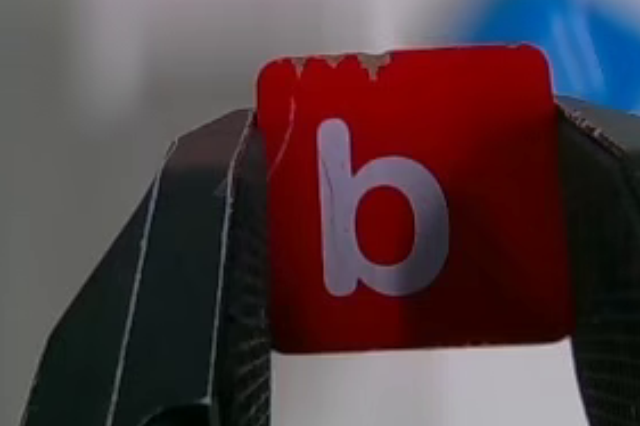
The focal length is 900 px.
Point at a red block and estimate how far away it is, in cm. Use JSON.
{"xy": [415, 208], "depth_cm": 9.3}
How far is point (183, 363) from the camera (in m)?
0.06
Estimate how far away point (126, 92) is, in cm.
16.1
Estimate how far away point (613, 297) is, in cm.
7.6
